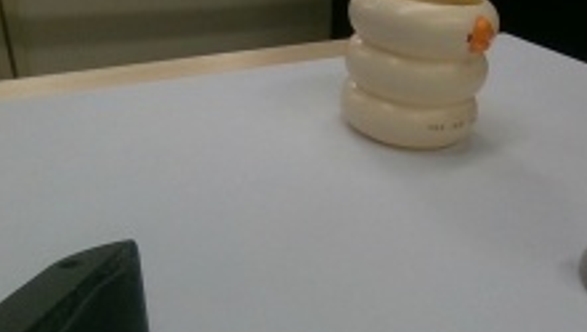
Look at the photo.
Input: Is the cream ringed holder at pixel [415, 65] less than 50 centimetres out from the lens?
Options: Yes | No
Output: Yes
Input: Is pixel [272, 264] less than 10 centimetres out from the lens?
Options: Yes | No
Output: No
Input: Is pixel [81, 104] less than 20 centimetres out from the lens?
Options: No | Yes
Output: No
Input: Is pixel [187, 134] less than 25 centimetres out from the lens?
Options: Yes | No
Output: No
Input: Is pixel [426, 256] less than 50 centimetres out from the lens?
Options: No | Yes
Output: Yes
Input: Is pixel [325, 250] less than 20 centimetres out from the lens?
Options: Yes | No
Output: No
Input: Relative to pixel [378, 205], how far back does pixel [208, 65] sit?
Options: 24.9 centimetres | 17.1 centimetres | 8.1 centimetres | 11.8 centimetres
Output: 24.9 centimetres
